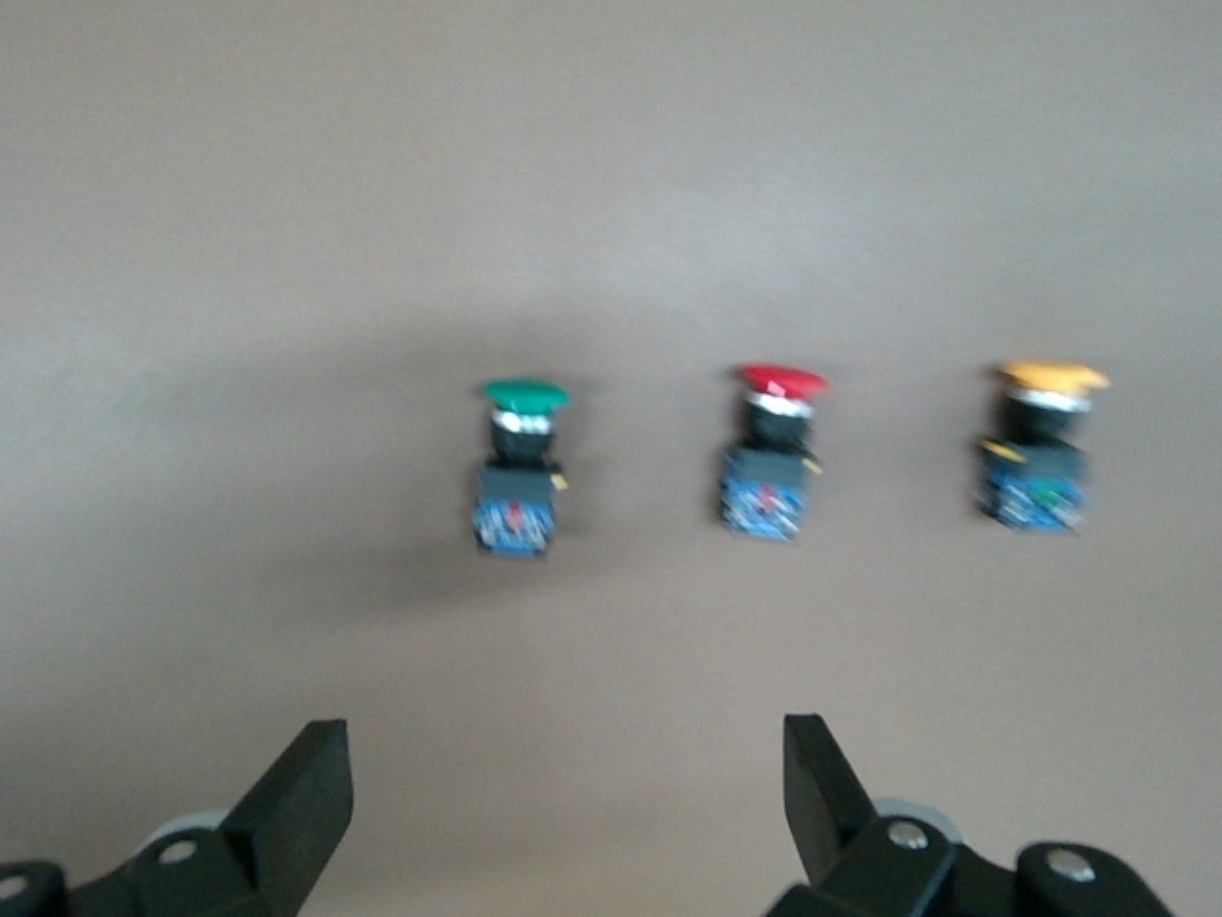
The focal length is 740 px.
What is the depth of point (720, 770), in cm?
39.9
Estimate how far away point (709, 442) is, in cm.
36.4
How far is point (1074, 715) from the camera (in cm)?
40.2
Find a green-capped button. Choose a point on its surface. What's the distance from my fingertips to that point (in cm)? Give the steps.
Where the fingertips would meet: at (566, 730), depth ≈ 16.4 cm
Green-capped button: at (520, 396), depth ≈ 32.9 cm
Ahead = object depth - fingertip depth = 32.9 - 16.4 = 16.5 cm
Right of the fingertips ≈ -3.1 cm
Down from the fingertips ≈ -8.9 cm
Total distance = √(ahead² + right² + down²) = √(16.5² + (-3.1)² + (-8.9)²) = 19.0 cm
